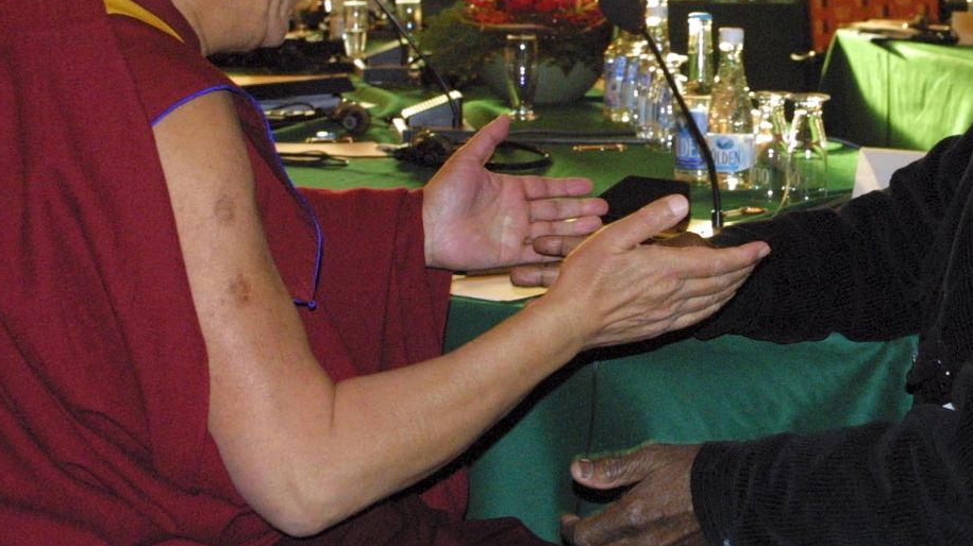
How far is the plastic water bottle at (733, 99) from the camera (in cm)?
240.8
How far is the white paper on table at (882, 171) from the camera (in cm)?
235.0
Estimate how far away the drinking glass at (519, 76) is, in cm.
318.2
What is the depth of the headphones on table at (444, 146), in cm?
256.4
